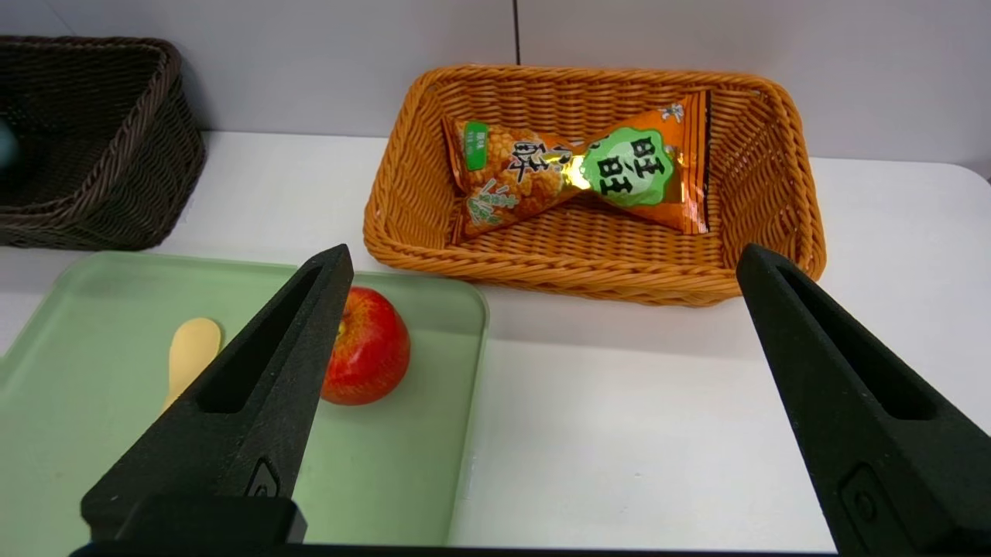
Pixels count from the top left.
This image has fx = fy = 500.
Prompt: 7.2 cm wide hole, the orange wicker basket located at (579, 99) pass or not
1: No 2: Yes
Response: 1

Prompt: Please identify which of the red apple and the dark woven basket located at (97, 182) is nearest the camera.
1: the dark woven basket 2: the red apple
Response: 2

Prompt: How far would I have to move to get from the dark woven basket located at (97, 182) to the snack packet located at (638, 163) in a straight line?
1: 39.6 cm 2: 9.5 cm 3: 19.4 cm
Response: 1

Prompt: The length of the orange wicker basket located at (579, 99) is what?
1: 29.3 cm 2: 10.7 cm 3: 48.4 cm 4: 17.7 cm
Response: 1

